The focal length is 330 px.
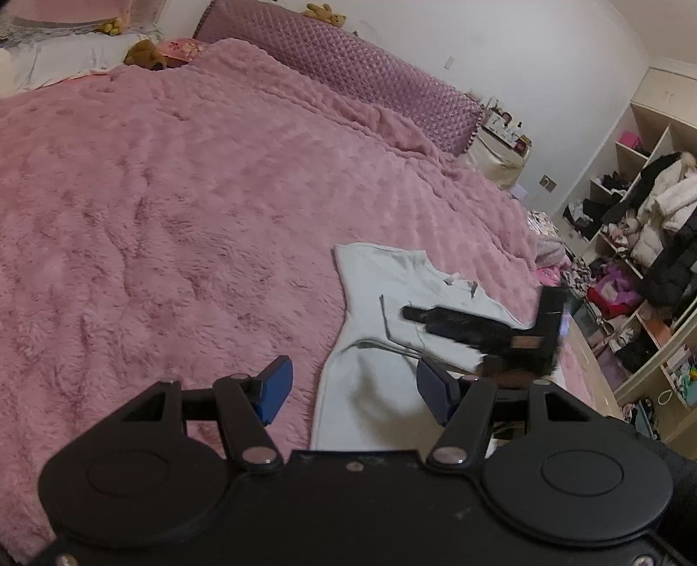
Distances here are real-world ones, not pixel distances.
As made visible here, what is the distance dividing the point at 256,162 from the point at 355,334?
46.3 centimetres

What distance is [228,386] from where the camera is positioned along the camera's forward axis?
0.092 m

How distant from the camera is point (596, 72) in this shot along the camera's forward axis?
66.95 inches

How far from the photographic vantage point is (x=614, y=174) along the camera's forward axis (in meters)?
2.128

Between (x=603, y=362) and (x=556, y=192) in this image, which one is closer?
(x=603, y=362)

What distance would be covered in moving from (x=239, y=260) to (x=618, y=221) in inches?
102.04

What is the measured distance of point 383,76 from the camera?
5.560 ft

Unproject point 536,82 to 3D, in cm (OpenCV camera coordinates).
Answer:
(131.6, -150.9, 183.7)

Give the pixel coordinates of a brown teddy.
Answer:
[144,55]

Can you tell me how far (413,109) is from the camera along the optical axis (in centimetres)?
180.5

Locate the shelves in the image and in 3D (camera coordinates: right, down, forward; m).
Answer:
(623, 255), at (1.844, -0.209, 1.754)

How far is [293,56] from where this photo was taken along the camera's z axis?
1572 millimetres

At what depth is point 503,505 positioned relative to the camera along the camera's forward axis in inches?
1.80

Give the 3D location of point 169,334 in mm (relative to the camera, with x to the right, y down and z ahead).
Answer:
(-188, 48, 286)

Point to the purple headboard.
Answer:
[349, 74]

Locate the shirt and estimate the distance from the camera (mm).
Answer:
(384, 305), 489 mm

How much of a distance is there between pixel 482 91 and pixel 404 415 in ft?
7.649

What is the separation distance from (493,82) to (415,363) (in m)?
2.297

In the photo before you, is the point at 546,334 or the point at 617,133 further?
the point at 617,133

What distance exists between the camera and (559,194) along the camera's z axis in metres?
2.358

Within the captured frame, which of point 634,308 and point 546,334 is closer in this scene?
point 546,334
